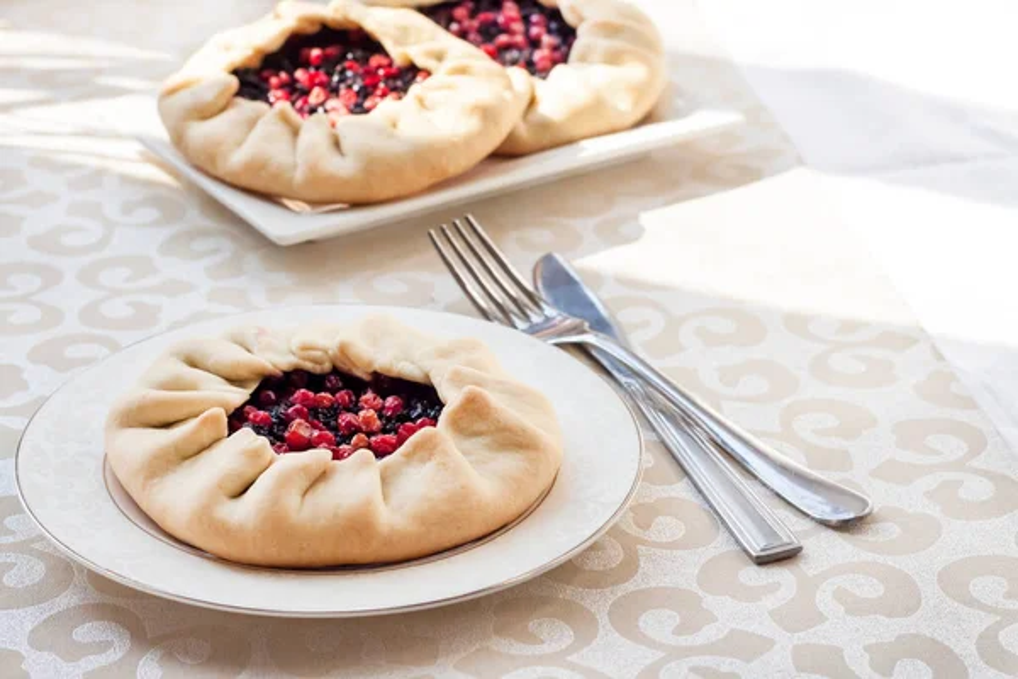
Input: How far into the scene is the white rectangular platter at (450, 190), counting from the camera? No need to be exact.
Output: Approximately 0.93 meters.
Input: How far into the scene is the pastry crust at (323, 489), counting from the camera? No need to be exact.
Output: Approximately 0.66 meters.
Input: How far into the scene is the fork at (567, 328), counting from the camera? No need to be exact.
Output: Approximately 0.82 meters.
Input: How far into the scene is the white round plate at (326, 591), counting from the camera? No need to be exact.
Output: Approximately 0.64 meters.
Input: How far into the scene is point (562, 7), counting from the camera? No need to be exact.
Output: Approximately 1.05 meters.
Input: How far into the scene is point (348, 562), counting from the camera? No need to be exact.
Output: Approximately 0.65 meters.
